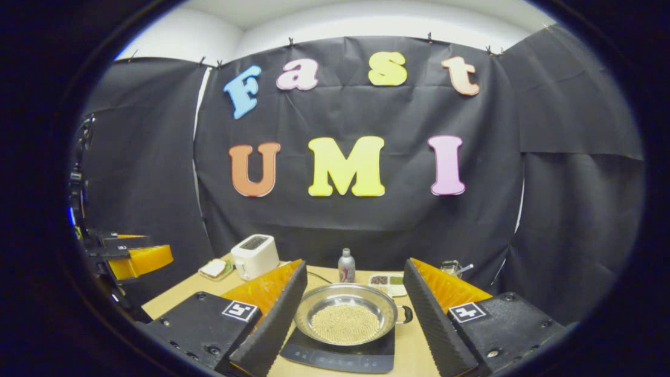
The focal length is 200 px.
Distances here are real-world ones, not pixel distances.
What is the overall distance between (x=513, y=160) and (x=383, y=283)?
2.895ft

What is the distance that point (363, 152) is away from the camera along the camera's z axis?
0.818 meters

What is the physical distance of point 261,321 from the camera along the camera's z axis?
64 mm

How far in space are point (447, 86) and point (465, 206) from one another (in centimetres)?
66.6

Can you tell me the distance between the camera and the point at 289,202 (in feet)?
2.967

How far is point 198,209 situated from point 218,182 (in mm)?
243

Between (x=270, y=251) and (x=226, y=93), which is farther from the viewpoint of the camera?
(x=226, y=93)

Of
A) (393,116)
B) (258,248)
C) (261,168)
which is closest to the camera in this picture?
(258,248)

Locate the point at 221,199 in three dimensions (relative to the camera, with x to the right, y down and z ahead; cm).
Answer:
(-65.7, 7.1, 97.3)

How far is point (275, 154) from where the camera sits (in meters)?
0.891

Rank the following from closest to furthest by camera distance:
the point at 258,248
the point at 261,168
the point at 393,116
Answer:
the point at 258,248
the point at 393,116
the point at 261,168

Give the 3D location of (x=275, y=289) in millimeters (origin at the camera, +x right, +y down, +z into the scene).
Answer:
(-37, 68, 98)

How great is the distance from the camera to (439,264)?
2.533 feet

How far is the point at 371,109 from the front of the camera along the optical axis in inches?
31.48

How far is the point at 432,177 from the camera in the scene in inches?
29.50

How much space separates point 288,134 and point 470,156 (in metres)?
0.854

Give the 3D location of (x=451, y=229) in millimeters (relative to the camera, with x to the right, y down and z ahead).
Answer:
(525, 213, 743)

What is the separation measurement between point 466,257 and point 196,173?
1631 millimetres

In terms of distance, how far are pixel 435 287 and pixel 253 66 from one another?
135.0cm

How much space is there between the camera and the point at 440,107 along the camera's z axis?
715 millimetres

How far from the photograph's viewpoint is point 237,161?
92.2 centimetres

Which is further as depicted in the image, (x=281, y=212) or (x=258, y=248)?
(x=281, y=212)

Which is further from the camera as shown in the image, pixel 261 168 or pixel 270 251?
pixel 261 168
